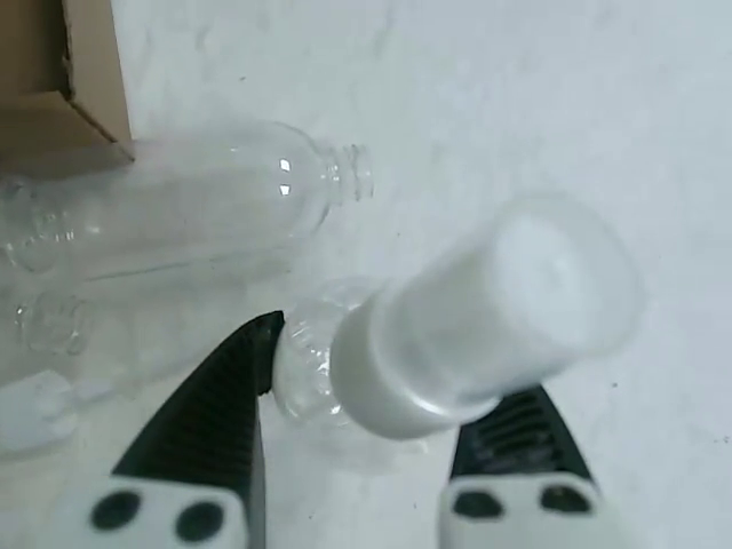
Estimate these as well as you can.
Prompt: Which is closer to where the photo was taken from, the uncapped bottle located at (229, 195) or the capped bottle located at (304, 365)?
[A] the uncapped bottle [B] the capped bottle
Response: [B] the capped bottle

Prompt: From the camera, how far is the surface at (291, 192)?
[A] 20.1 cm [B] 9.4 cm
Response: [A] 20.1 cm

Prompt: How far does the surface at (670, 427) lie from the point of view of this shot?
[A] 19.5 cm [B] 42.2 cm [C] 9.0 cm [D] 4.2 cm
Response: [A] 19.5 cm

Prompt: camera to the surface at (538, 89) distance pls
[A] 21.6 cm [B] 5.4 cm [C] 10.8 cm
Response: [A] 21.6 cm

Prompt: I'd like the distance from the camera to the surface at (379, 69).
[A] 5.4 cm [B] 21.3 cm [C] 10.7 cm
Response: [B] 21.3 cm

Prompt: Please compute the straight-line distance between the capped bottle located at (304, 365) and the uncapped bottle located at (229, 195).
[A] 10.3 cm [B] 2.3 cm [C] 3.7 cm [D] 6.2 cm
Response: [A] 10.3 cm

Prompt: Please tell me the depth of the surface at (80, 183) as seen from the camera.
[A] 9.5 cm [B] 19.3 cm
Response: [B] 19.3 cm

